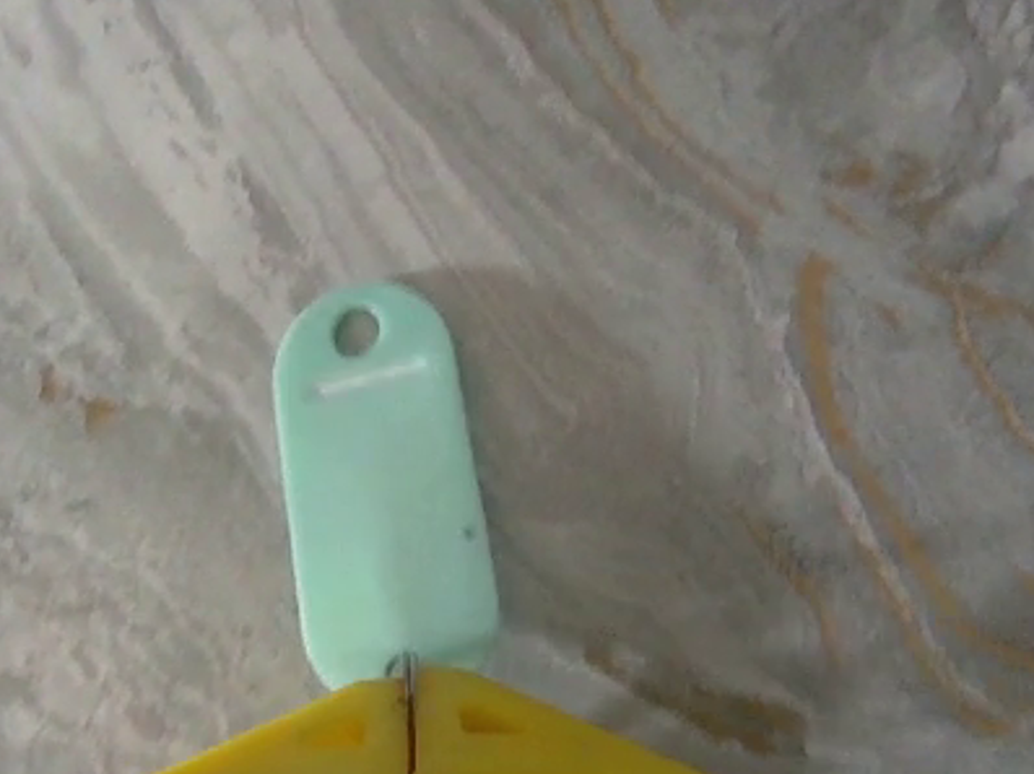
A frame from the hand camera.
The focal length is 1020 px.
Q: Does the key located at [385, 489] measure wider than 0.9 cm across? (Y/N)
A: Y
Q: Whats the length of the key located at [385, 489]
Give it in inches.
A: around 1.6 in
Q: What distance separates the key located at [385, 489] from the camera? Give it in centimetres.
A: around 11.3 cm
